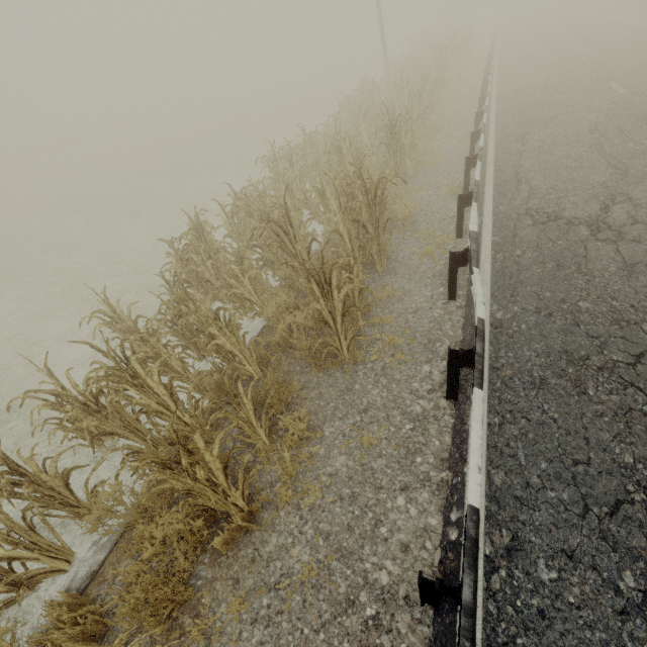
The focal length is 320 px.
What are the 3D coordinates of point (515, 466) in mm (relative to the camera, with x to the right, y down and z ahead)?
(1846, 1378, 3117)

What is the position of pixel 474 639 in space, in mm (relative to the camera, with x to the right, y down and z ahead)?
(848, 1773, 1815)

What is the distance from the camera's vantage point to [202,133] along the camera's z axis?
1286 inches

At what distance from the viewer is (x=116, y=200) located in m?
19.3

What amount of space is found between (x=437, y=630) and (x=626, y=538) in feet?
5.38

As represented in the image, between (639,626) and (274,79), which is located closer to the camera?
(639,626)

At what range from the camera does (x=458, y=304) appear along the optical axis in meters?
5.14

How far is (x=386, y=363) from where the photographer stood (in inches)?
183

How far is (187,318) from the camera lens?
5301 millimetres

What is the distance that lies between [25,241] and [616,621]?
24.1m

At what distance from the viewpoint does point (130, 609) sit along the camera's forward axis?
3053 millimetres

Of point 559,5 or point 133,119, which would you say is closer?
point 559,5

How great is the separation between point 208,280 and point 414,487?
5.47 m

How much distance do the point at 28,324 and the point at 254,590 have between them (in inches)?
424

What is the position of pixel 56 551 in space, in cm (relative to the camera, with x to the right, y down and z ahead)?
(-308, 262, 372)

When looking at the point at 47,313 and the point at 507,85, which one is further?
the point at 507,85

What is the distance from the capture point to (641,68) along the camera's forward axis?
1176 cm

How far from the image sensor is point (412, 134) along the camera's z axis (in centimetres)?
918

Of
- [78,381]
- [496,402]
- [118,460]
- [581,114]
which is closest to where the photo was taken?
[496,402]

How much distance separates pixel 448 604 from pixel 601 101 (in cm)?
1404

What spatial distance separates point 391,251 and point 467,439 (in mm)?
4385

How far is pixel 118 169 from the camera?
1091 inches

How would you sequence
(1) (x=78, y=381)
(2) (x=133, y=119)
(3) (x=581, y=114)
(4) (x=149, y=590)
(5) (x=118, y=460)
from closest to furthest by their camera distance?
(4) (x=149, y=590), (5) (x=118, y=460), (1) (x=78, y=381), (3) (x=581, y=114), (2) (x=133, y=119)
